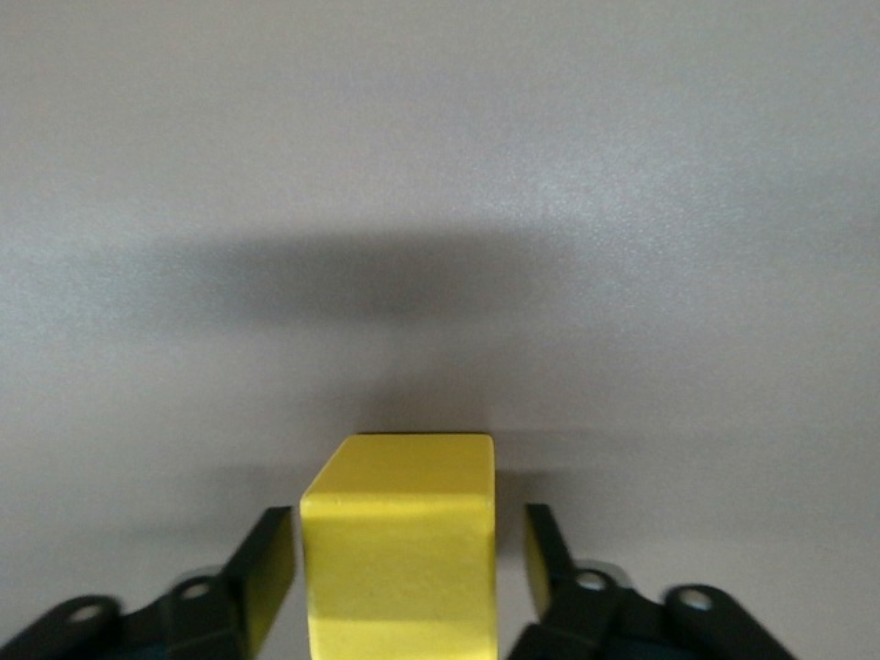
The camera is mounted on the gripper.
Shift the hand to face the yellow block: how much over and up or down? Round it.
0 cm left / 2 cm up
